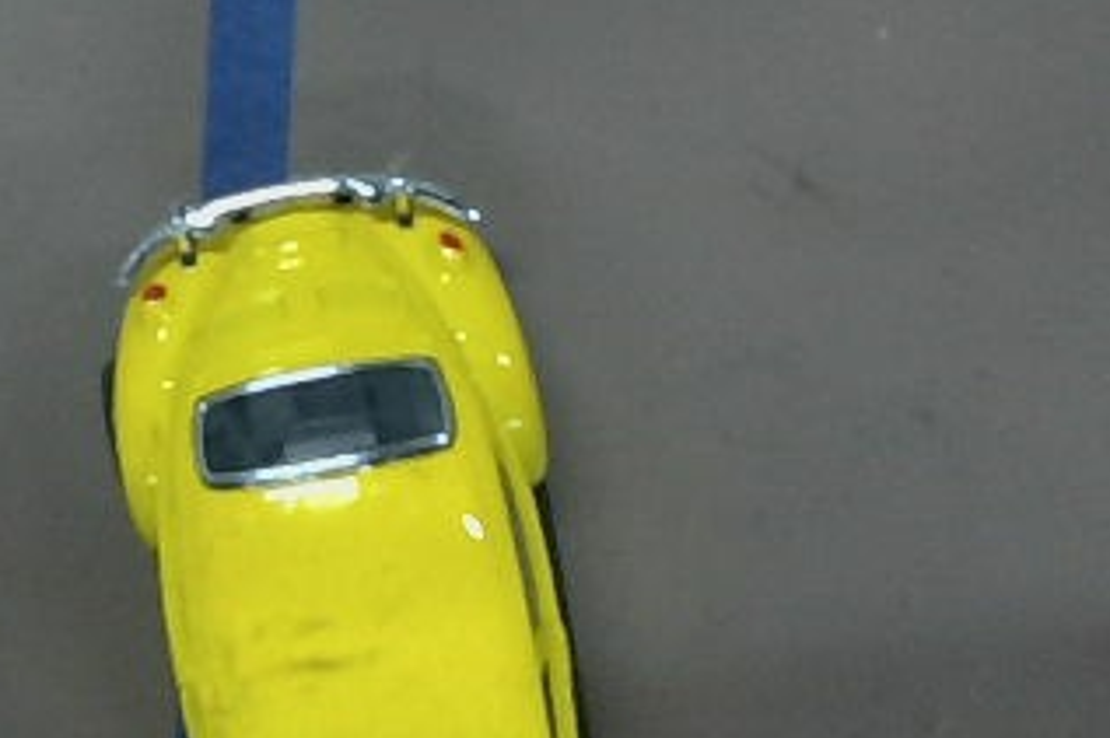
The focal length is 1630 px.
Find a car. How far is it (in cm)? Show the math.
Location: (327, 421)
Endpoints: (177, 686), (562, 612)
Size in the image = sqrt((562 - 177)^2 + (686 - 612)^2) = 392 px
Actual size ≈ 4.1 cm
Depth = focal length * actual size / size in the image = 1630 * 4.1 / 392 = 17.0 cm
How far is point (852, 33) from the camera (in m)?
0.192
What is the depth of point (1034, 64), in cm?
19.2
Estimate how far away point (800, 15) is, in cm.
19.1
